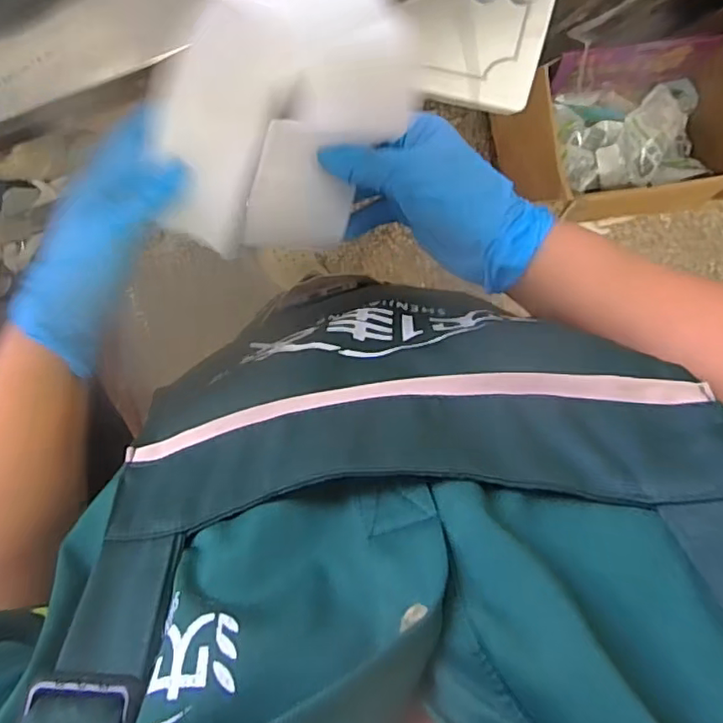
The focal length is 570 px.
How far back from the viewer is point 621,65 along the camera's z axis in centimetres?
92.8

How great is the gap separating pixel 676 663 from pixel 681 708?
1.2 centimetres

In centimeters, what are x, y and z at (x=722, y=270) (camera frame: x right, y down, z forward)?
(74.6, -21.0, 133.6)

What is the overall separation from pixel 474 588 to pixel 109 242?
0.815 ft

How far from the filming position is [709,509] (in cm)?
20.6

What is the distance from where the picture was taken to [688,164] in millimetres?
1010

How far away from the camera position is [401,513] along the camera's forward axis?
0.700ft

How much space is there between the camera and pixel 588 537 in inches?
8.04

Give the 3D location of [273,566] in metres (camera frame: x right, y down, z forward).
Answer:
(-0.033, 0.068, 0.207)

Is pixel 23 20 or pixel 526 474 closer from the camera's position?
pixel 526 474

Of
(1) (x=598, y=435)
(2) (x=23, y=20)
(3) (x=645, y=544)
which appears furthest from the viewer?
(2) (x=23, y=20)

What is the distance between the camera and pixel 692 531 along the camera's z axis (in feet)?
0.668

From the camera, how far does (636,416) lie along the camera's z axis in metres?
0.230

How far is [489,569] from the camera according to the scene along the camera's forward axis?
192mm

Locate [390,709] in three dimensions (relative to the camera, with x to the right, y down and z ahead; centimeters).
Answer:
(0.5, 8.9, 17.0)

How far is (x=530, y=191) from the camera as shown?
0.972 meters

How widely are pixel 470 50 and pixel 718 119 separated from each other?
609mm

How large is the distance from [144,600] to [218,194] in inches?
7.90

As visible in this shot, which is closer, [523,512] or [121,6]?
[523,512]

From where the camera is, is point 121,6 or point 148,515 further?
point 121,6

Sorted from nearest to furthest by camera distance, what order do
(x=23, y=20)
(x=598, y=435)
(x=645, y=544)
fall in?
(x=645, y=544) → (x=598, y=435) → (x=23, y=20)

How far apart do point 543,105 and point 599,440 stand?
0.813 metres

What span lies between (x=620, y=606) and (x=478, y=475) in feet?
0.163
